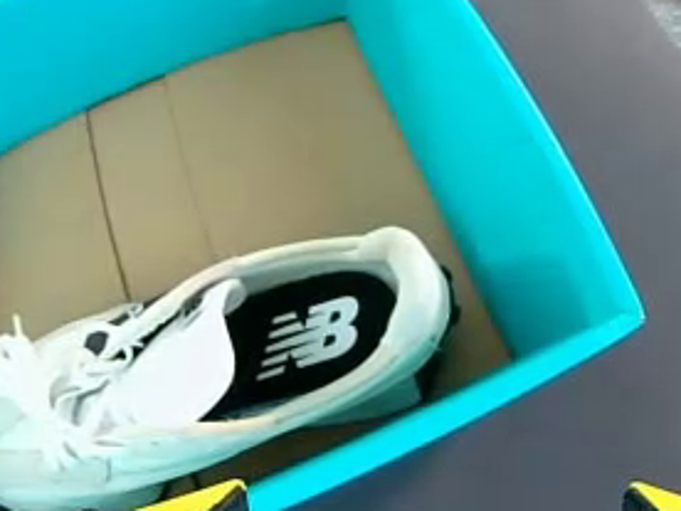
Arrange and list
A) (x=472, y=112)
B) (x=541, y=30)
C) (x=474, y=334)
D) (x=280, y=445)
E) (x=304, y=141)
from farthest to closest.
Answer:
1. (x=541, y=30)
2. (x=304, y=141)
3. (x=474, y=334)
4. (x=280, y=445)
5. (x=472, y=112)

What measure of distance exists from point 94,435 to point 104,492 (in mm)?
37

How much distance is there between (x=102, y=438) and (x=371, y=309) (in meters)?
0.146

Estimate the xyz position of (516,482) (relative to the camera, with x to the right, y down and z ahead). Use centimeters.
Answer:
(10.6, 14.0, 28.5)

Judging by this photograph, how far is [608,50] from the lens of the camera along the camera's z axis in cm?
40.6

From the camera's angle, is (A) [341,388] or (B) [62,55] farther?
(B) [62,55]

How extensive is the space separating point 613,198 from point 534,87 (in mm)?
111

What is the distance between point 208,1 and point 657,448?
433 mm

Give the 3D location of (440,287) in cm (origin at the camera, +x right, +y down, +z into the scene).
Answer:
(3.9, 1.3, 20.1)

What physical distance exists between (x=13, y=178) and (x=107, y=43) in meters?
0.124

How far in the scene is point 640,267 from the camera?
0.335 metres

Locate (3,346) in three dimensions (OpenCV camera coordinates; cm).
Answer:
(-18.3, 4.2, 23.3)

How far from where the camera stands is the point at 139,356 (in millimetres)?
211

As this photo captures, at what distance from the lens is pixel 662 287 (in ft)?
1.080

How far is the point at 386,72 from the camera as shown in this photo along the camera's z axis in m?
0.344

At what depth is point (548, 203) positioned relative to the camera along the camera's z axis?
21.3 centimetres

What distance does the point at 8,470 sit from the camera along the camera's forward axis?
217 mm

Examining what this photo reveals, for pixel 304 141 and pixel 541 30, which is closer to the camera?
pixel 304 141

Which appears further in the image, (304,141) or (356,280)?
(304,141)

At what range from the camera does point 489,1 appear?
416mm

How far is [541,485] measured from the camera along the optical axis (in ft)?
0.934

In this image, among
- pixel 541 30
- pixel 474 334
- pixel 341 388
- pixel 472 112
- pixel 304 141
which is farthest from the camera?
pixel 541 30

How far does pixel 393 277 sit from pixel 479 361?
11.5 cm
